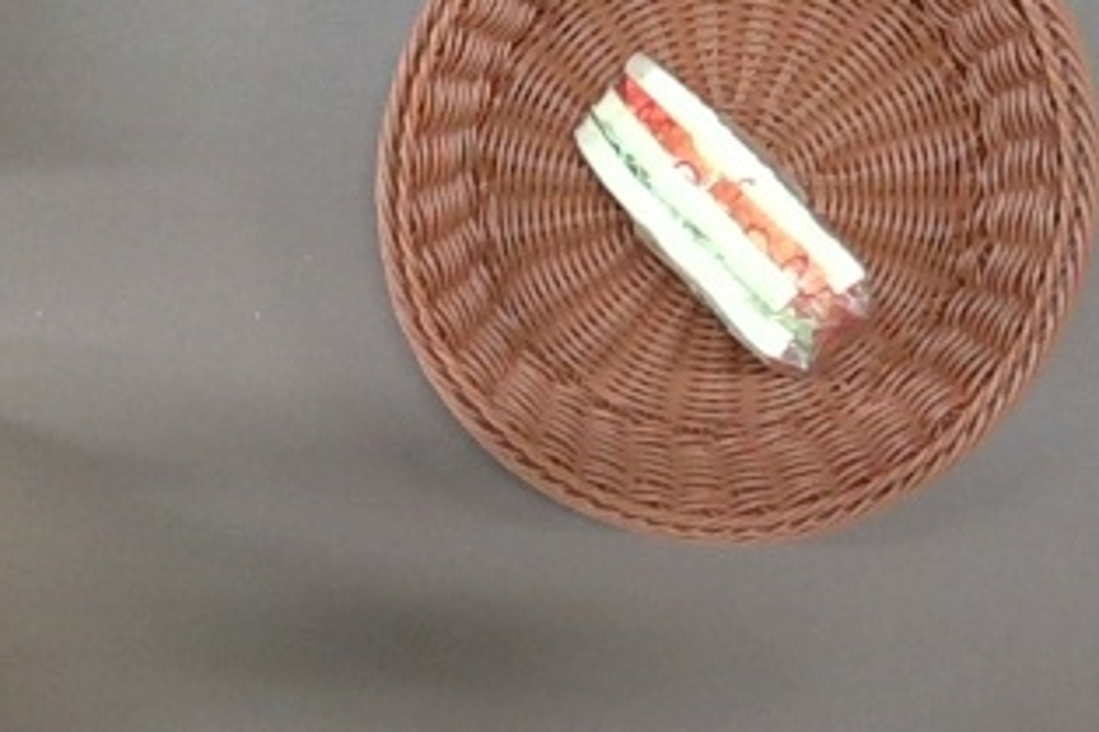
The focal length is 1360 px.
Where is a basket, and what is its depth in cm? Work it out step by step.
Location: (852, 5)
Edges: (379, 173), (1097, 173)
Apparent size = 1097 - 379 = 718 px
Physical size ≈ 28.9 cm
Depth = focal length × physical size / apparent size = 1360 × 28.9 / 718 = 54.7 cm
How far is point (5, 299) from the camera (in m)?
0.64
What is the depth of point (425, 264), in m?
0.58
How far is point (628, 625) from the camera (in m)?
0.67
